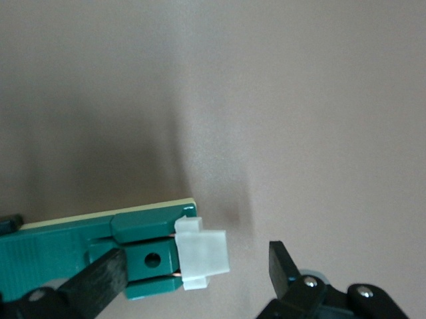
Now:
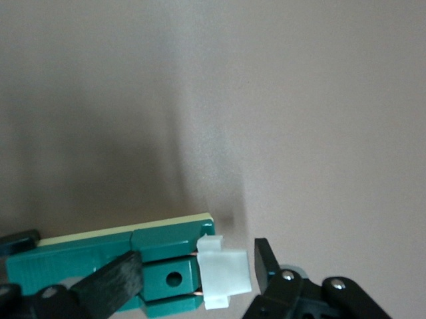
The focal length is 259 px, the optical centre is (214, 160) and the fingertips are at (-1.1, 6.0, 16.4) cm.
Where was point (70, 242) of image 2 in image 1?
[51, 226]
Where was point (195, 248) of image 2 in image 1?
[173, 229]
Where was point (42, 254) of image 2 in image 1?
[21, 237]
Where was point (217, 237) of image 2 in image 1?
[195, 218]
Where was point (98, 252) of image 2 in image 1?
[78, 234]
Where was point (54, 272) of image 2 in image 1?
[34, 255]
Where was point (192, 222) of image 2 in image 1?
[174, 206]
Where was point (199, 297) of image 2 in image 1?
[178, 278]
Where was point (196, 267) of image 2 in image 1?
[175, 248]
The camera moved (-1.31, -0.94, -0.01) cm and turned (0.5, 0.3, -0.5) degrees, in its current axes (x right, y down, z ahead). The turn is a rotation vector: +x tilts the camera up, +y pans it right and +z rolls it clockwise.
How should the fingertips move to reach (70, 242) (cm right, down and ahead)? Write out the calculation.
Match in image 1: (51, 226)
Lens distortion: small
With the camera's turn undone = (51, 226) rotated by (-0.5, -0.3, 0.5) degrees = (48, 227)
Parallax in x = 48 - 70 = -22 px
Pixels from centre = 48 - 214 = -166 px
Depth = (focal length * move right - pixels from centre * move ahead) / parallax = (259 * (-1.31) - (-166) * (-0.01)) / (-22) = (-339.29 - 1.66) / (-22) = -340.95 / (-22) = 15.5 cm
Right of the camera: about -8.8 cm
Down from the camera: about 5.0 cm
From the fingertips = (right, down, depth) - fingertips = (-8.8, 5.0, 15.5) - (-1.1, 6.0, 16.4) = (-7.7, -1.0, -0.9) cm
Between the fingers? no
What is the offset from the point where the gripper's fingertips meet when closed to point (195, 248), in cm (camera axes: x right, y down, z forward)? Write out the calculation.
Match in image 1: (173, 229)
Lens distortion: small
With the camera's turn undone = (173, 229) rotated by (-0.5, -0.3, 0.5) degrees = (171, 231)
Parallax in x = 171 - 195 = -24 px
Pixels from centre = 171 - 214 = -43 px
Depth = (focal length * move right - pixels from centre * move ahead) / parallax = (259 * (-1.31) - (-43) * (-0.01)) / (-24) = (-339.29 - 0.43) / (-24) = -339.72 / (-24) = 14.2 cm
Right of the camera = (x - centre x) * depth / focal length = (195 - 214) * 14.2 / 259 = -1.0 cm
Down from the camera = (y - centre y) * depth / focal length = (248 - 160) * 14.2 / 259 = 4.8 cm
From the fingertips = (right, down, depth) - fingertips = (-1.0, 4.8, 14.2) - (-1.1, 6.0, 16.4) = (0.1, -1.2, -2.2) cm
Between the fingers? maybe
